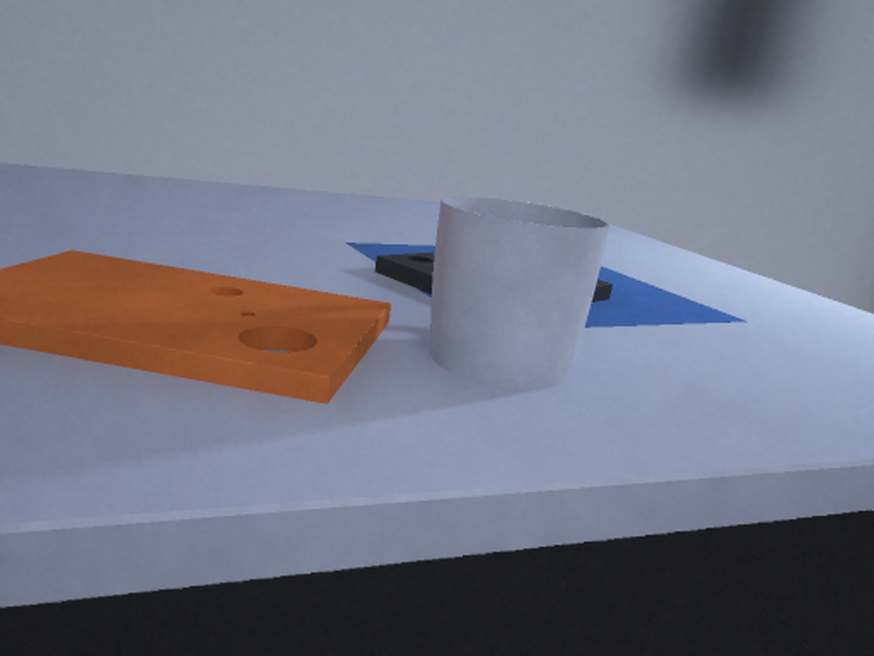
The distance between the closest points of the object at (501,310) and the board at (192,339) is 3.1 cm.
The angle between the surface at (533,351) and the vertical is 6°.
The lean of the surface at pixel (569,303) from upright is 3°.
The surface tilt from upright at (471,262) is 2°.
